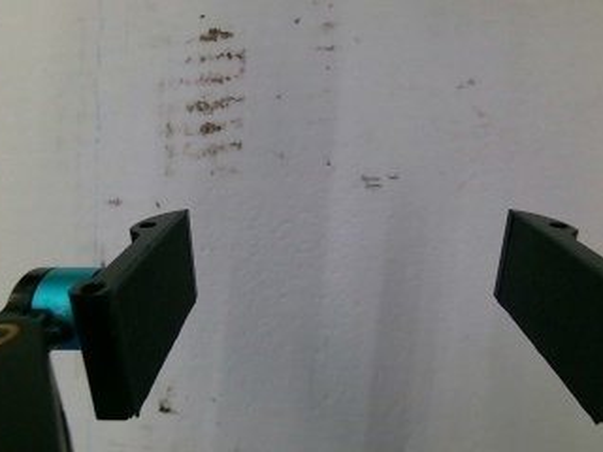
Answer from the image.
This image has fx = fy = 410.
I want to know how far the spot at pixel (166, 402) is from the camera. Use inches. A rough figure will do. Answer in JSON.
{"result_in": 8}
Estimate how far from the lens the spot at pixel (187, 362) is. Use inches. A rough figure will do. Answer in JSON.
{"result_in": 8}
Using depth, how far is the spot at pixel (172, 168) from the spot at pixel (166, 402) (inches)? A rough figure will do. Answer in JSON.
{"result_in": 4}
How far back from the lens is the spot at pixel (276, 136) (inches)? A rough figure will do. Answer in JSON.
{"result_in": 7}
